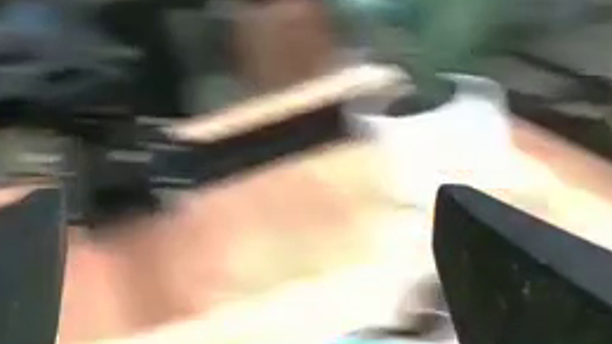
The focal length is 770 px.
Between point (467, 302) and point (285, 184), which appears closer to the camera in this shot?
point (467, 302)

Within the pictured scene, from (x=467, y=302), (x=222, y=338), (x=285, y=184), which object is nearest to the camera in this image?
(x=467, y=302)

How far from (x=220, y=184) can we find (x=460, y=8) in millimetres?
285

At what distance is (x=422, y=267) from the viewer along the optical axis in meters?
0.519

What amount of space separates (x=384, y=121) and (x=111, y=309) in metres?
0.247

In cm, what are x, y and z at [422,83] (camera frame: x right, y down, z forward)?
(8.5, -6.8, 59.3)

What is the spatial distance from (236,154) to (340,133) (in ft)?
0.336

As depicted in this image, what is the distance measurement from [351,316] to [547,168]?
22.4 centimetres

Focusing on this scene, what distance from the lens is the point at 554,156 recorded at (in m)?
0.640

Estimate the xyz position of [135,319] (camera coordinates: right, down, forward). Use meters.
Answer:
(-0.122, 0.104, 0.544)

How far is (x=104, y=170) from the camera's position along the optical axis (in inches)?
26.80

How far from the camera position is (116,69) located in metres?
0.657

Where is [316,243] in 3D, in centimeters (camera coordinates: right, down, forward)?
(0.5, 5.2, 59.1)

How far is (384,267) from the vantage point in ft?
1.763

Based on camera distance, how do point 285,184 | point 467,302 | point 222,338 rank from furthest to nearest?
point 285,184
point 222,338
point 467,302

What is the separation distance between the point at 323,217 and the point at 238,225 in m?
0.072

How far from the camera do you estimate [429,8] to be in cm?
54.1

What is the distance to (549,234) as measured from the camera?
0.306 feet

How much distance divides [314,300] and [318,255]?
0.072 meters

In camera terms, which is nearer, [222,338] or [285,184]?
[222,338]

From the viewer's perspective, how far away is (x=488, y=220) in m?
0.097

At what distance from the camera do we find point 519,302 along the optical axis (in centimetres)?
9.0
